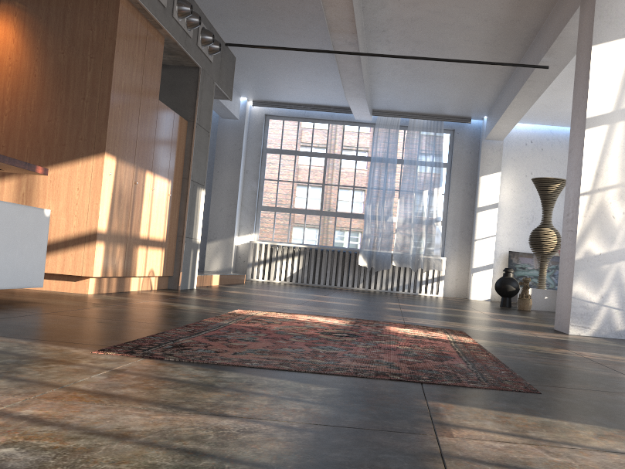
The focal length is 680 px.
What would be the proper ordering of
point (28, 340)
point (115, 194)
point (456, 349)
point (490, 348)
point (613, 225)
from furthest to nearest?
1. point (115, 194)
2. point (613, 225)
3. point (490, 348)
4. point (456, 349)
5. point (28, 340)

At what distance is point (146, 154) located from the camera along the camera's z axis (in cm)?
726

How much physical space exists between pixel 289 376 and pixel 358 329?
2133mm

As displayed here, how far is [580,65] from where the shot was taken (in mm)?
6584

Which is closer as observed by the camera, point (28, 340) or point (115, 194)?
point (28, 340)

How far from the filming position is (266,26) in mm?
10537

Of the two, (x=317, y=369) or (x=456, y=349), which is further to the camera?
(x=456, y=349)

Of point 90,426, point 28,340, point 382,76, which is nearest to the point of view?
point 90,426

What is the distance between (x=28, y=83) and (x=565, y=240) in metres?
5.20

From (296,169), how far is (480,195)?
4.15 m

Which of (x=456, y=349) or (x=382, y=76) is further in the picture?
(x=382, y=76)

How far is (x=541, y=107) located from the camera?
13330 mm

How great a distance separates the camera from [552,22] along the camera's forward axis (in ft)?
28.1

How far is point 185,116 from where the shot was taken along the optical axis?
8.53 meters

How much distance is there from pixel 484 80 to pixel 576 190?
619 centimetres

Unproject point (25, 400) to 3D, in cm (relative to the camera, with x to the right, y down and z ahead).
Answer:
(-76, 44, 188)

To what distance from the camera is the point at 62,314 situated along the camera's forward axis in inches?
170

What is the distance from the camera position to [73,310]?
180 inches

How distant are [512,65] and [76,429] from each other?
28.1 feet

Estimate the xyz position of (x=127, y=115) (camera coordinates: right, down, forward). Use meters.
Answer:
(-1.74, -1.12, 6.69)

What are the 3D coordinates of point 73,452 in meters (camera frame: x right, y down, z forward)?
(-0.49, 0.45, 1.44)

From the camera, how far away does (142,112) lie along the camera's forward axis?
7.06 metres

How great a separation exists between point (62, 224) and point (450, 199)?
1030 cm
